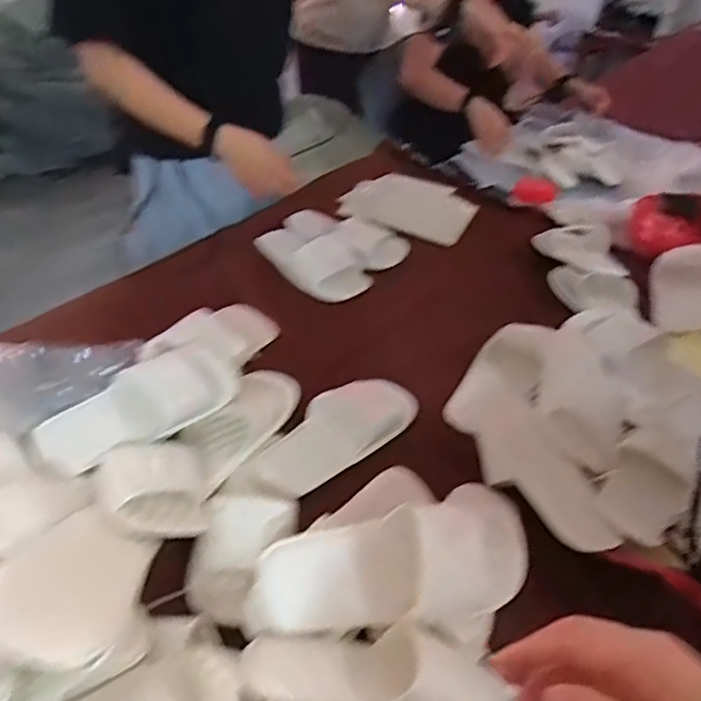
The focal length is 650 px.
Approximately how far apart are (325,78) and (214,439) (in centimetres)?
153.9

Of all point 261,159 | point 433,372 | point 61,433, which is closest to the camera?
point 61,433

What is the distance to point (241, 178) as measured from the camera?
1.032 m

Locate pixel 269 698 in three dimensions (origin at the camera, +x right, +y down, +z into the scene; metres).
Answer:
(-0.064, 0.277, 0.518)

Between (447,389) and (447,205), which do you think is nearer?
(447,389)

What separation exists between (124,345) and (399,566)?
507 mm

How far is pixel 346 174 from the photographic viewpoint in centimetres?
149.8

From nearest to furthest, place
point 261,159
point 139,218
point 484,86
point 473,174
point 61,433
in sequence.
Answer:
point 61,433, point 261,159, point 139,218, point 473,174, point 484,86

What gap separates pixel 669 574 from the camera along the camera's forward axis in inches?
25.92

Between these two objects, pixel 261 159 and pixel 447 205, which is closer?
pixel 261 159

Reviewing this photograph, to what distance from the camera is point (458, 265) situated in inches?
46.39

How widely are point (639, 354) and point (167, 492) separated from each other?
2.086 ft

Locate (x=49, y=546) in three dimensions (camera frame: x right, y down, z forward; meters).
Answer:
(-0.269, 0.175, 0.583)

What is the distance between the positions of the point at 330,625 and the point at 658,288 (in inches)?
32.58

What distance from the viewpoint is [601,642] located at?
1.129ft

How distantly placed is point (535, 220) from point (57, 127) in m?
1.972

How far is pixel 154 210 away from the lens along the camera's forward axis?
1.186 m

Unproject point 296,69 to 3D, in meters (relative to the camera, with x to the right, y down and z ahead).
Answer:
(-0.167, -0.863, 2.002)

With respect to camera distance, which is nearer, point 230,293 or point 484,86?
point 230,293

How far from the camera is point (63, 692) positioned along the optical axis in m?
0.510

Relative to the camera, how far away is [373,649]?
1.861ft

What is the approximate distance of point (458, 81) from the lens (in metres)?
1.743

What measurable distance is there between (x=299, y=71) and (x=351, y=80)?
178mm
